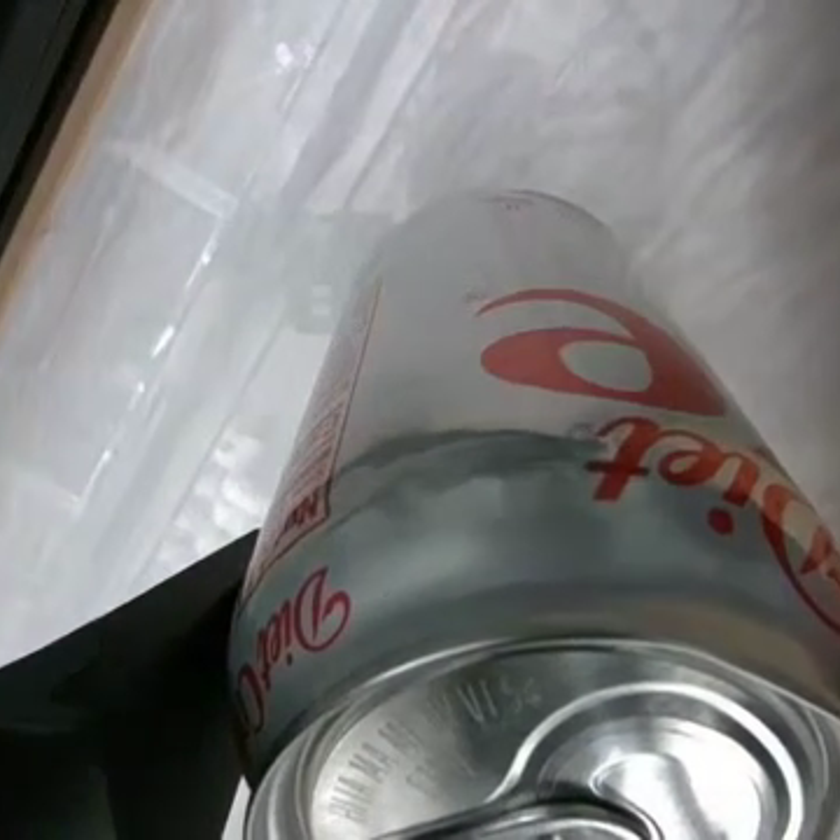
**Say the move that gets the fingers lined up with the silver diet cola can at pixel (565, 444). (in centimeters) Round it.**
0cm to the right, 3cm up.

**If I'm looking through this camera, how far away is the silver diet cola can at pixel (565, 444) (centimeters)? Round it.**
7cm.

